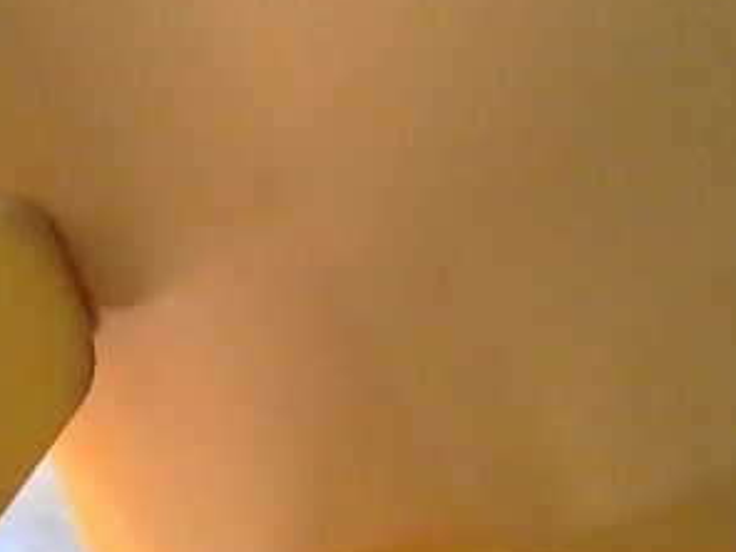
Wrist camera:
<question>How far is the surface at 458,239 from where the picture was taken, in cm?</question>
<answer>Close to 6.2 centimetres.</answer>
<question>the depth at the surface at 418,351, in cm?</question>
<answer>Around 6.7 centimetres.</answer>
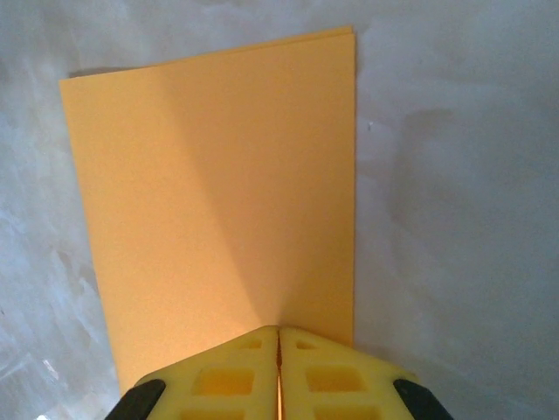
<question>How far is the surface at 320,111 from where the picture was taken, in cm?</question>
<answer>Close to 7.0 centimetres.</answer>
<question>the depth at the surface at 333,207, in cm?</question>
<answer>Around 7.5 centimetres.</answer>
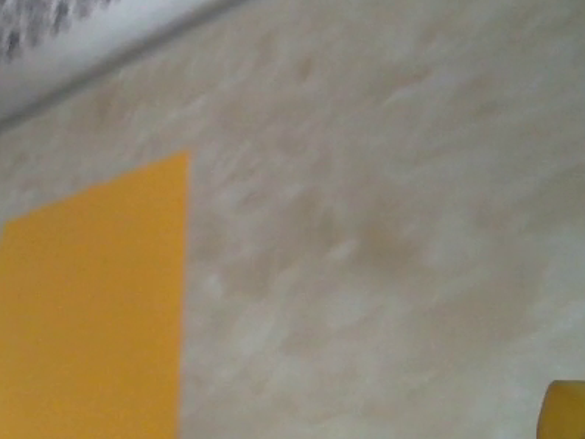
<question>How far is the surface at 77,240 from where the picture was taken, in cm?</question>
<answer>Close to 41.1 centimetres.</answer>
<question>the depth at the surface at 8,65, in cm?</question>
<answer>Around 51.0 centimetres.</answer>
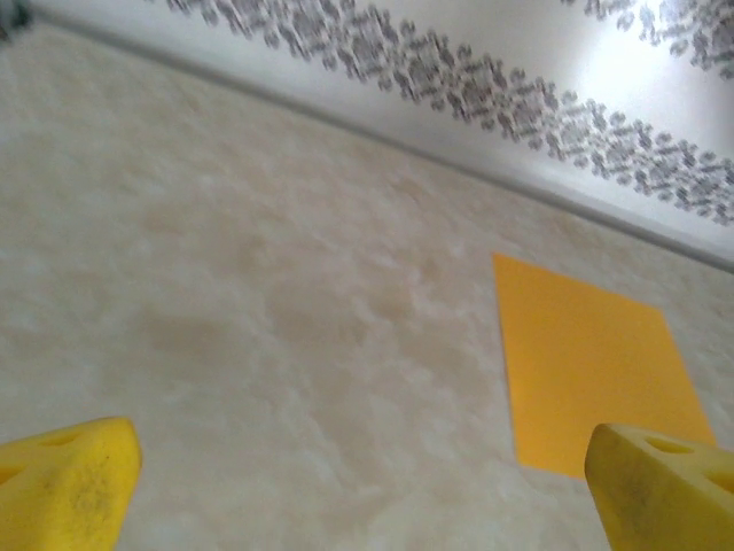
<question>How far is the surface at 477,36 from where the picture was taken, in cm?</question>
<answer>Close to 42.1 centimetres.</answer>
<question>the depth at the surface at 521,218, in cm?</question>
<answer>Around 47.2 centimetres.</answer>
